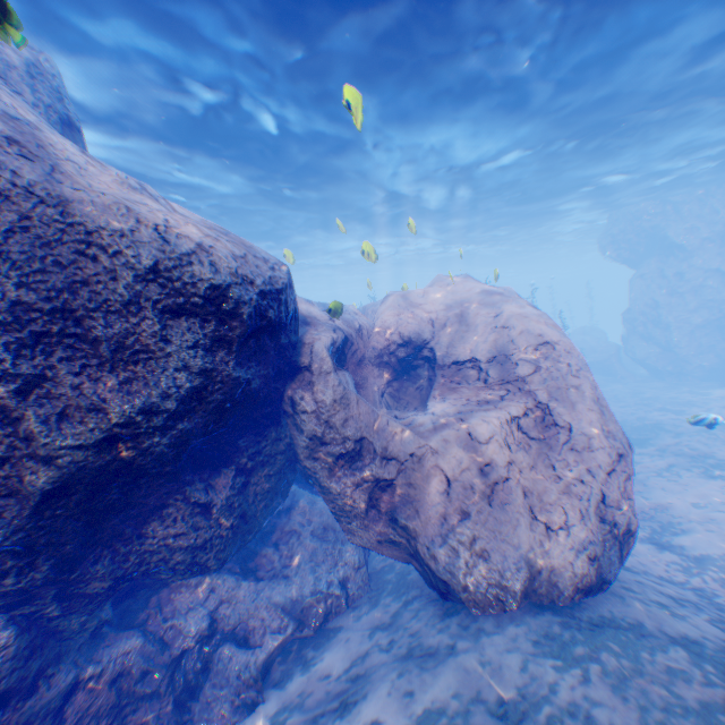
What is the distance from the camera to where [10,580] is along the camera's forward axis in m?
3.78

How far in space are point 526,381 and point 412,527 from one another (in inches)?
136

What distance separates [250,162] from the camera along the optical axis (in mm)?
14734

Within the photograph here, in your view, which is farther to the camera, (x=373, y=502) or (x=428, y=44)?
(x=428, y=44)

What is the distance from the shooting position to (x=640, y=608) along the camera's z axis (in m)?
5.19

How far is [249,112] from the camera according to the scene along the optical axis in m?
11.4

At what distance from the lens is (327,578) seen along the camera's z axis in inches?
275

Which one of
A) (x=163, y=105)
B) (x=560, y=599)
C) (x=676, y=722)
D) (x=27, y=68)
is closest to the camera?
(x=676, y=722)

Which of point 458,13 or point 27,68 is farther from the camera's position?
point 458,13

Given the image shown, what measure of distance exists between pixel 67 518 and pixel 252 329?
2.84 metres

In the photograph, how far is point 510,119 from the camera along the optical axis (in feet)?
43.3

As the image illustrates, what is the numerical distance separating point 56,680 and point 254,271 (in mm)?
5737

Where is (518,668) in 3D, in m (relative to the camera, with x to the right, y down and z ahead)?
(1.78, 3.49, 4.13)

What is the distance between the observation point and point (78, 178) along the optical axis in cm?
387

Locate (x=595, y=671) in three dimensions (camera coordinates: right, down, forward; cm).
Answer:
(261, 347, 407)

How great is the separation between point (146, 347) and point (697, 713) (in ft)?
22.1

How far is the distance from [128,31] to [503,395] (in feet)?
36.8

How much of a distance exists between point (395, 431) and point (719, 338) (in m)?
29.5

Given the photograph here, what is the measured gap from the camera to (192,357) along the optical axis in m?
4.16

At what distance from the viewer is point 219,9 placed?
771cm

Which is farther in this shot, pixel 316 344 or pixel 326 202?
pixel 326 202

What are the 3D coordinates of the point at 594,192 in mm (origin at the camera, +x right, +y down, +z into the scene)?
(14509, -10678, 22703)

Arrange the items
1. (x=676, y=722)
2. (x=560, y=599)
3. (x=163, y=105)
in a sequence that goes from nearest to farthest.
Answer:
(x=676, y=722) → (x=560, y=599) → (x=163, y=105)
